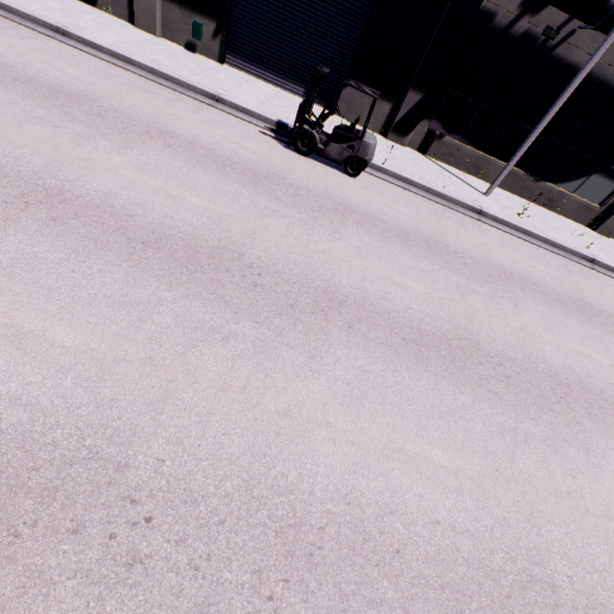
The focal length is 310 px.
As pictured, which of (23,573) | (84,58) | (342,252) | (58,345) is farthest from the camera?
(84,58)

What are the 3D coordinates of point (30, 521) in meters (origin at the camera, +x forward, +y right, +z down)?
(2.60, -2.30, 1.79)

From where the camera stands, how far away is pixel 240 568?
2.82 meters

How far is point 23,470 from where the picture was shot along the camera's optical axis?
9.18 ft

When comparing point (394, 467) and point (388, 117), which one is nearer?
point (394, 467)

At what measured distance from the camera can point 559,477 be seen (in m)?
4.72

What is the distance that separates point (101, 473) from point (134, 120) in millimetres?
8312

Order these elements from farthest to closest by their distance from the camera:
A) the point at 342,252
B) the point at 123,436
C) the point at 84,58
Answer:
1. the point at 84,58
2. the point at 342,252
3. the point at 123,436

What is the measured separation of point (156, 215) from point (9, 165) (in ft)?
8.10

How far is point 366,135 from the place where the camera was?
950 centimetres

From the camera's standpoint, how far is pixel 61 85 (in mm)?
7859

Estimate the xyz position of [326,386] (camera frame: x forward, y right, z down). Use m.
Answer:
(4.44, 0.27, 1.13)

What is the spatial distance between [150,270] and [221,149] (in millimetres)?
5103

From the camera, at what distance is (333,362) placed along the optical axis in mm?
4778

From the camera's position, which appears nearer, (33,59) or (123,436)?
(123,436)

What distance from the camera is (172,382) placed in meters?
3.77

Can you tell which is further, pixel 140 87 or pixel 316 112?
pixel 316 112

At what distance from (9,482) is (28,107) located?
778 centimetres

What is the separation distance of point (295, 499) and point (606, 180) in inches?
730

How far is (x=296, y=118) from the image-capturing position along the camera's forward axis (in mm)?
9248

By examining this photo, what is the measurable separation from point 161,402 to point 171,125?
7880 mm

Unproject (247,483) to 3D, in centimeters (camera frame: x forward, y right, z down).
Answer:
(330, -63, 188)

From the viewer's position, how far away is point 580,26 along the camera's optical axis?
1053cm
